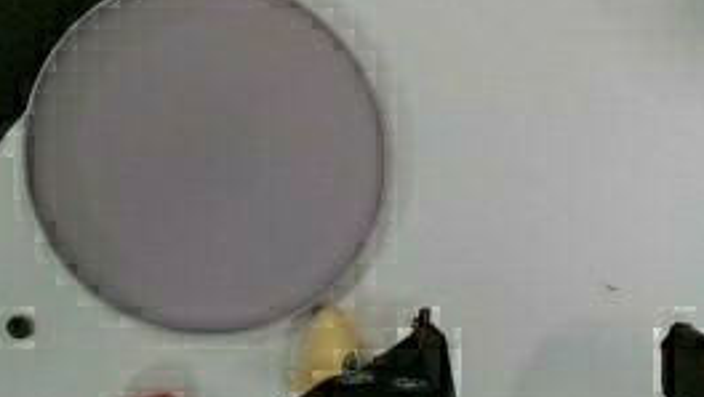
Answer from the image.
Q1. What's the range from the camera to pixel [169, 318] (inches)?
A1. 21.0 in

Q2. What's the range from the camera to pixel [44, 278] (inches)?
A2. 21.8 in

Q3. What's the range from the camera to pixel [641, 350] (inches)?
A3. 21.0 in

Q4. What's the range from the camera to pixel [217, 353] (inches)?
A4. 21.6 in

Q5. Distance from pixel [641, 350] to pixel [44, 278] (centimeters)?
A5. 39.6 cm

